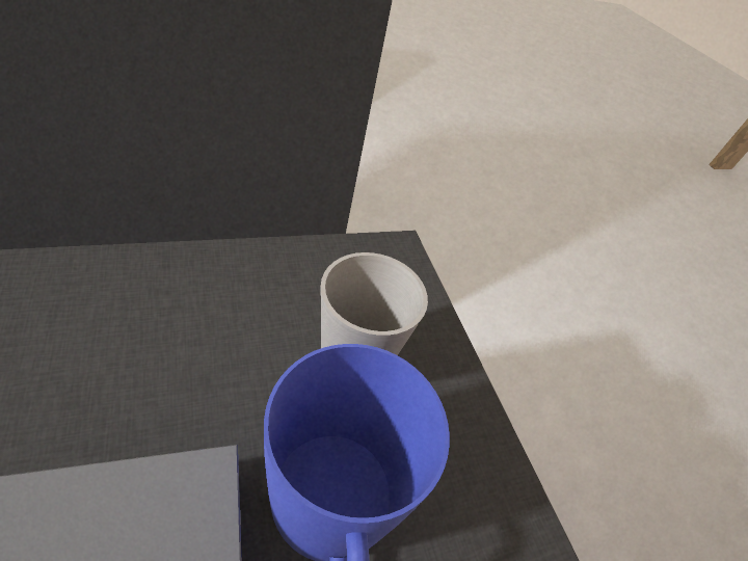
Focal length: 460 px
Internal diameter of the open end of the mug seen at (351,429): 0.090 m
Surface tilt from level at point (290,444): 85 degrees
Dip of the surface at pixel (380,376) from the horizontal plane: 88 degrees
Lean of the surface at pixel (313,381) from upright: 3 degrees
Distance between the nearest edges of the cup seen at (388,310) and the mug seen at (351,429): 0.018 m
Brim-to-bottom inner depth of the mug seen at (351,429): 0.105 m
